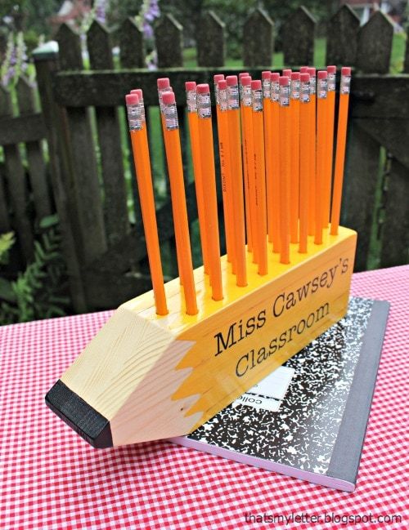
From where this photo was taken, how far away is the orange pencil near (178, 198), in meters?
roughly 0.580 meters
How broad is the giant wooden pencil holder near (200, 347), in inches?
roughly 4.1 inches
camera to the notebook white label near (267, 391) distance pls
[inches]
roughly 26.3 inches
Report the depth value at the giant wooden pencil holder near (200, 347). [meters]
roughly 0.607 meters
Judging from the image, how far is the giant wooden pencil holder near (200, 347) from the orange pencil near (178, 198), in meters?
roughly 0.117 meters
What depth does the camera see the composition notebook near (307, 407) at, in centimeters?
roughly 64.7 centimeters
